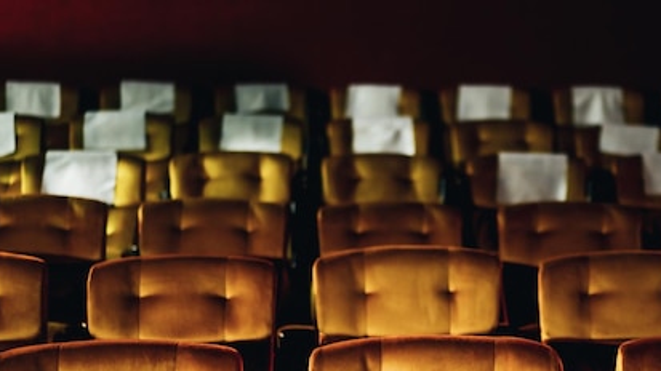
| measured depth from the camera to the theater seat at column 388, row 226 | 15.6 feet |
